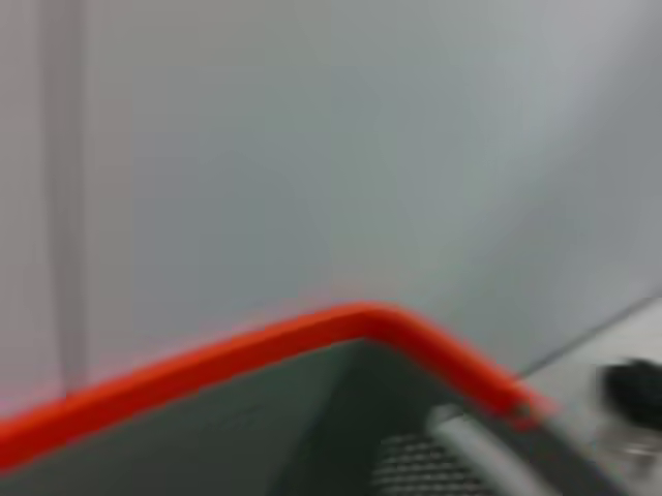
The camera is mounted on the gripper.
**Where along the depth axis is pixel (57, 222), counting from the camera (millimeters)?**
270 mm

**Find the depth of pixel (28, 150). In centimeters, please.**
24.8 cm

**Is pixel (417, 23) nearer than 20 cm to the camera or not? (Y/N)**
N

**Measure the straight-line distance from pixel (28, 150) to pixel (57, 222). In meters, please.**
0.035 m

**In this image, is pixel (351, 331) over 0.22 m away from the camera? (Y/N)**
Y

